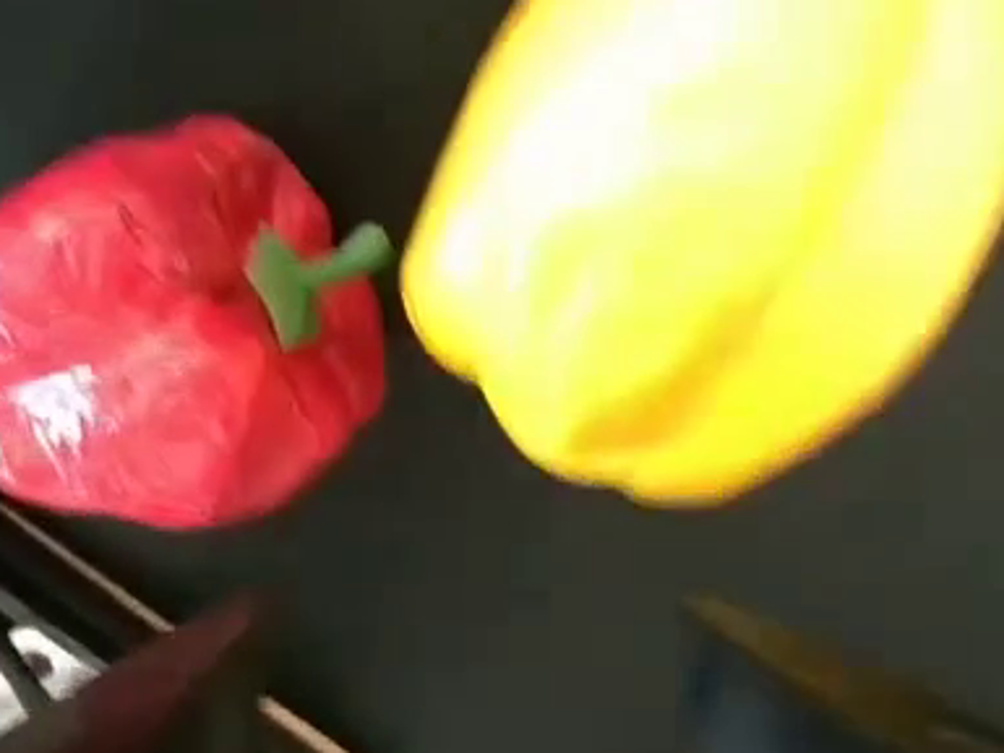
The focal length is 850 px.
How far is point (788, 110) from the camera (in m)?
0.100
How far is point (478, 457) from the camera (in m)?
0.202
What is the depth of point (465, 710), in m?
0.246
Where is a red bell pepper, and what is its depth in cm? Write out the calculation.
Position in the image: (155, 321)
Endpoints: (27, 183), (305, 483)
Span in pixels = sqrt((305 - 27)^2 + (483 - 183)^2) = 409 px
Physical span: about 6.7 cm
Depth = focal length * physical span / span in pixels = 850 * 6.7 / 409 = 13.9 cm
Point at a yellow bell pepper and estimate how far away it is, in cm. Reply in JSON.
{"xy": [723, 238], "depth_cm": 10.6}
